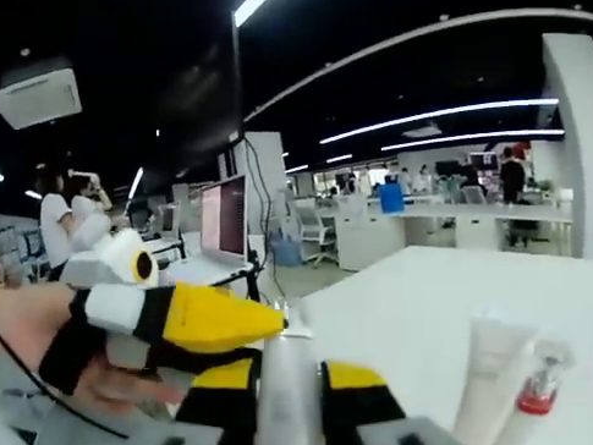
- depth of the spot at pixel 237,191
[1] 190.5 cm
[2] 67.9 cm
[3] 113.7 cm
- 2
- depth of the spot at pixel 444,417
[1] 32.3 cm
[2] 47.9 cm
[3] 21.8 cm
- 3
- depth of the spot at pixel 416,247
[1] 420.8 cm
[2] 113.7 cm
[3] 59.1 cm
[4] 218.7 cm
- 2
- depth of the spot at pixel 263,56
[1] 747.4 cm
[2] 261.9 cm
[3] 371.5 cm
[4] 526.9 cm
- 2
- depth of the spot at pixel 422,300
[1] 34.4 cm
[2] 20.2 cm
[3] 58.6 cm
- 3
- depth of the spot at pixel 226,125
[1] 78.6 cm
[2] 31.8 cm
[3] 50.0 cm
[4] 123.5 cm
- 3
